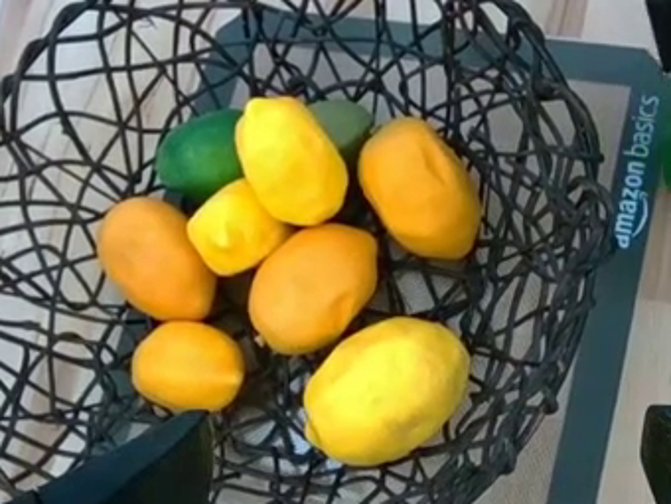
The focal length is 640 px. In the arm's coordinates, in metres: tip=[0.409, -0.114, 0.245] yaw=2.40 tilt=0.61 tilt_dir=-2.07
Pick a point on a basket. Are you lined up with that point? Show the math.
Basket: at (395, 36)
Going straight down, the gripper lands at: (459, 465)
Gap right in the picture ~ -0.035 m
Gap up in the picture ~ 0.269 m
Picture right, in the arm's axes = (cos(yaw), sin(yaw)) = (cos(2.40), sin(2.40)) = (-0.737, 0.675)
Picture up, in the arm's axes = (-sin(yaw), cos(yaw)) = (-0.675, -0.737)
Move = gap right * picture right + gap up * picture up = -0.035 * (-0.737, 0.675) + 0.269 * (-0.675, -0.737) = (-0.156, -0.222) m
Goal = tip + move = (0.409, -0.114) + (-0.156, -0.222) = (0.253, -0.336) m
Length of the move = sqrt((-0.156)**2 + (-0.222)**2) = 0.271 m
Lined up (within 0.02 m)? 0.271 >= 0.02, so no
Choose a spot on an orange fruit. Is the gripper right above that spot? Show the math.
Orange fruit: at (162, 279)
Going straight down, the gripper lands at: (459, 465)
Gap right in the picture ~ -0.156 m
Gap up in the picture ~ 0.099 m
Picture right, in the arm's axes = (cos(yaw), sin(yaw)) = (cos(2.40), sin(2.40)) = (-0.737, 0.675)
Picture up, in the arm's axes = (-sin(yaw), cos(yaw)) = (-0.675, -0.737)
Move = gap right * picture right + gap up * picture up = -0.156 * (-0.737, 0.675) + 0.099 * (-0.675, -0.737) = (0.048, -0.178) m
Goal = tip + move = (0.409, -0.114) + (0.048, -0.178) = (0.457, -0.292) m
Length of the move = sqrt(0.048**2 + (-0.178)**2) = 0.184 m
Lined up (within 0.02 m)? 0.184 >= 0.02, so no
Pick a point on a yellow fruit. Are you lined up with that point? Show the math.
Yellow fruit: at (387, 388)
Going straight down, the gripper lands at: (459, 465)
Gap right in the picture ~ -0.032 m
Gap up in the picture ~ 0.035 m
Picture right, in the arm's axes = (cos(yaw), sin(yaw)) = (cos(2.40), sin(2.40)) = (-0.737, 0.675)
Picture up, in the arm's axes = (-sin(yaw), cos(yaw)) = (-0.675, -0.737)
Move = gap right * picture right + gap up * picture up = -0.032 * (-0.737, 0.675) + 0.035 * (-0.675, -0.737) = (0.000, -0.047) m
Goal = tip + move = (0.409, -0.114) + (0.000, -0.047) = (0.409, -0.161) m
Length of the move = sqrt(0.000**2 + (-0.047)**2) = 0.047 m
Lined up (within 0.02 m)? 0.047 >= 0.02, so no
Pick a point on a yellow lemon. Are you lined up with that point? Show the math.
Yellow lemon: at (291, 159)
Going straight down, the gripper lands at: (459, 465)
Gap right in the picture ~ -0.075 m
Gap up in the picture ~ 0.141 m
Picture right, in the arm's axes = (cos(yaw), sin(yaw)) = (cos(2.40), sin(2.40)) = (-0.737, 0.675)
Picture up, in the arm's axes = (-sin(yaw), cos(yaw)) = (-0.675, -0.737)
Move = gap right * picture right + gap up * picture up = -0.075 * (-0.737, 0.675) + 0.141 * (-0.675, -0.737) = (-0.040, -0.155) m
Goal = tip + move = (0.409, -0.114) + (-0.040, -0.155) = (0.369, -0.269) m
Length of the move = sqrt((-0.040)**2 + (-0.155)**2) = 0.160 m
Lined up (within 0.02 m)? 0.160 >= 0.02, so no
